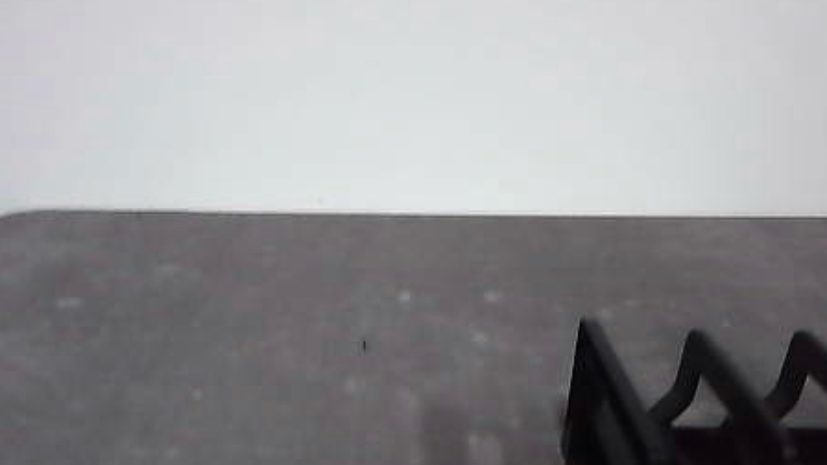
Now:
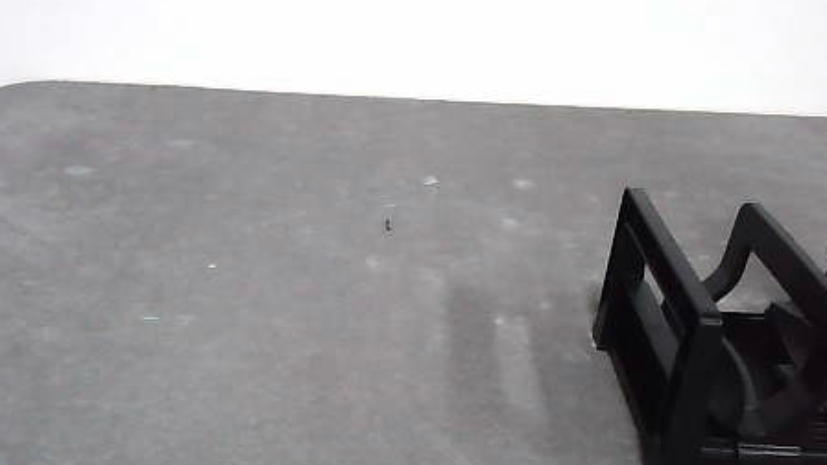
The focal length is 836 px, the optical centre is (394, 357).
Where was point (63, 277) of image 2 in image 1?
[55, 413]
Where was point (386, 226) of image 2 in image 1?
[363, 345]
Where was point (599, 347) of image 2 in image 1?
[567, 464]
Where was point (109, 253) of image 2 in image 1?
[99, 386]
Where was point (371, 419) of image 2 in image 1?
out of view
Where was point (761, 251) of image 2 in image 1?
[708, 374]
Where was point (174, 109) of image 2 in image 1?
[160, 235]
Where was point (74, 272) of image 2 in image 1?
[65, 407]
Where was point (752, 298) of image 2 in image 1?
[710, 408]
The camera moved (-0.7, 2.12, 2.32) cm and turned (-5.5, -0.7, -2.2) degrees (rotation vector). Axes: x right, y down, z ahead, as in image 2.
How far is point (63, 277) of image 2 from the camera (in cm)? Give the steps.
Same point in image 1: (55, 413)
Lens distortion: small
Corrected for the turn = (55, 413) rotated by (5.5, 0.7, 2.2) degrees = (67, 320)
Shift in y = 320 - 277 = 43 px
Pixels from centre = 320 - 357 = -37 px
Depth = (focal length * move down - pixels from centre * move ahead) / shift = (836 * 2.12 - (-37) * 2.32) / 43 = (1772.32 - (-85.84)) / 43 = 1858.16 / 43 = 43.2 cm
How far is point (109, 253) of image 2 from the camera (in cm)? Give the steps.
Same point in image 1: (99, 386)
Lens distortion: small
Corrected for the turn = (99, 386) rotated by (5.5, 0.7, 2.2) degrees = (111, 295)
Shift in y = 295 - 253 = 42 px
Pixels from centre = 295 - 357 = -62 px
Depth = (focal length * move down - pixels from centre * move ahead) / shift = (836 * 2.12 - (-62) * 2.32) / 42 = (1772.32 - (-143.84)) / 42 = 1916.16 / 42 = 45.6 cm
